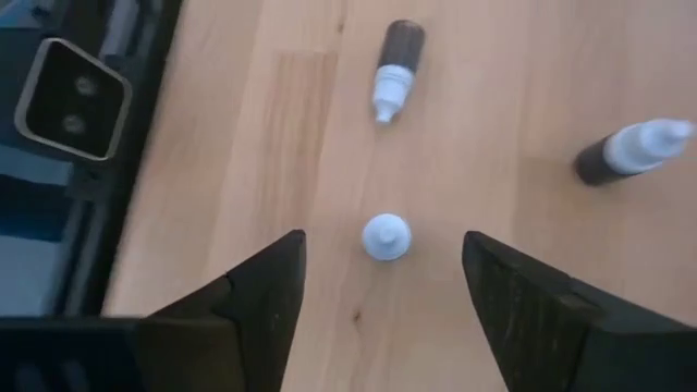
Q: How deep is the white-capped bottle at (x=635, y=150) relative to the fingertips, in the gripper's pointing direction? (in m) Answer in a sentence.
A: Ignoring sideways offset, the white-capped bottle at (x=635, y=150) is ahead of the fingertips along the gripper's pointing direction by 0.030 m.
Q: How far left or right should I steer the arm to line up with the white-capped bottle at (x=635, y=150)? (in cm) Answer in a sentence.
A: Lining my fingers up with the white-capped bottle at (x=635, y=150) takes a sideways move of 9.3 cm to the right.
